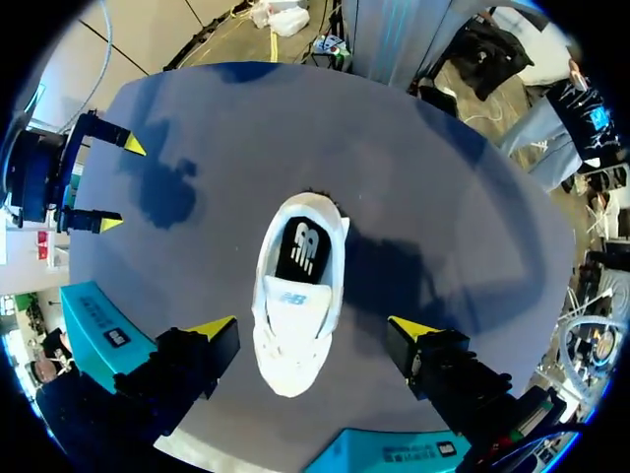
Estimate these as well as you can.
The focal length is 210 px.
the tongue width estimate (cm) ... 5.8
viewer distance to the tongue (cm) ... 19.7
